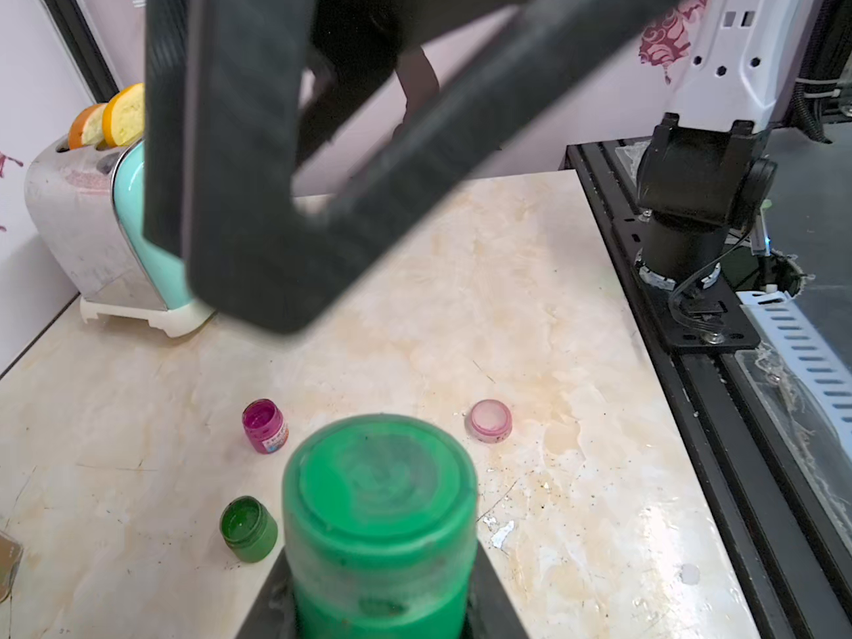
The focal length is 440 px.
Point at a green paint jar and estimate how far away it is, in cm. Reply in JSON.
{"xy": [378, 553], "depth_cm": 6.2}
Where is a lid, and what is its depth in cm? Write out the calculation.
Position in the image: (378, 479)
Edges: (283, 497), (475, 485)
Size in pixels = sqrt((475 - 283)**2 + (497 - 485)**2) = 192 px
Real size ~ 3.1 cm
Distance = focal length * real size / size in pixels = 440 * 3.1 / 192 = 7.1 cm
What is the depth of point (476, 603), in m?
0.08
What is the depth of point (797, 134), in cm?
60.7
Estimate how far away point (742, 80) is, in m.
0.30
